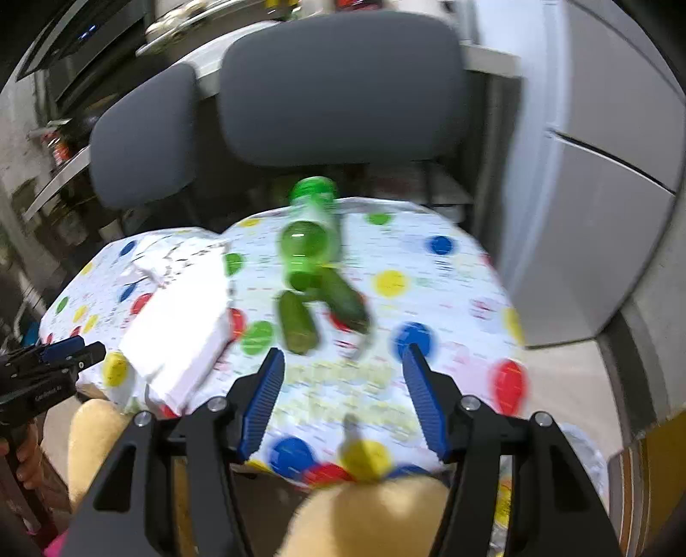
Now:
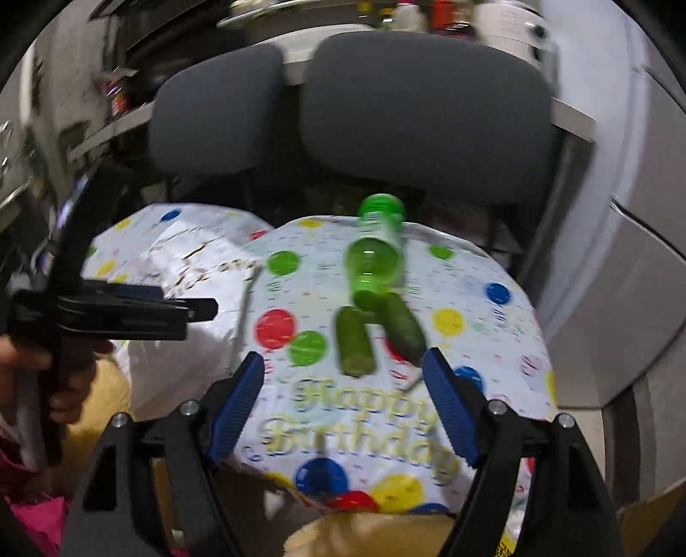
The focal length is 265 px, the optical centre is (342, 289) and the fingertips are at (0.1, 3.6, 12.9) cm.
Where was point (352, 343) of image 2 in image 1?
[293, 323]
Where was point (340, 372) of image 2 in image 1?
[287, 353]
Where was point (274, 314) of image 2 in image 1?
[226, 314]
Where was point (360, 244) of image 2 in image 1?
[289, 229]
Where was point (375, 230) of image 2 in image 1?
[301, 213]
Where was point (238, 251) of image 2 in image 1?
[189, 265]
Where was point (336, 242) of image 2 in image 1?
[276, 233]
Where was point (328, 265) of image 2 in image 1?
[269, 257]
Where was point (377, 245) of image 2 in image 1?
[304, 227]
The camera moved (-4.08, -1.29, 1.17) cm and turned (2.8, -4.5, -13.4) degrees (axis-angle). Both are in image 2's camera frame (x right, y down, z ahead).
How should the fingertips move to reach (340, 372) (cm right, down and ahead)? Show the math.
Same point in image 1: (287, 353)
Lens distortion: small
With the camera's turn undone = (287, 353) rotated by (-2.8, 4.5, 13.4) degrees = (293, 354)
Shift in x = 293 − 340 = -47 px
Pixels from centre = 293 − 342 = -49 px
Depth = (focal length × move right − pixels from centre × move ahead) ÷ shift = (265 × (-4.08) − (-49) × 1.17) ÷ (-47) = (-1081.2 − (-57.33)) ÷ (-47) = -1023.87 ÷ (-47) = 21.8 cm
Right of the camera ≈ -0.2 cm
Down from the camera ≈ 7.1 cm
From the fingertips = (right, down, depth) − fingertips = (-0.2, 7.1, 21.8) − (0.1, 3.6, 12.9) = (-0.3, 3.5, 8.9) cm
Would closing now pinch that exact spot? no
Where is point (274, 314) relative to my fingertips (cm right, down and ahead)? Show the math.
Same point in image 1: (226, 314)
Lens distortion: too large to triangulate
Estimated depth ≈ 26.2 cm
Right of the camera = (x − centre x) × depth ÷ focal length = (274 − 342) × 26.2 ÷ 265 = -6.7 cm
Down from the camera = (y − centre y) × depth ÷ focal length = (314 − 289) × 26.2 ÷ 265 = 2.5 cm
From the fingertips = (right, down, depth) − fingertips = (-6.7, 2.5, 26.2) − (0.1, 3.6, 12.9) = (-6.8, -1.1, 13.3) cm
Would closing now pinch that exact spot? no
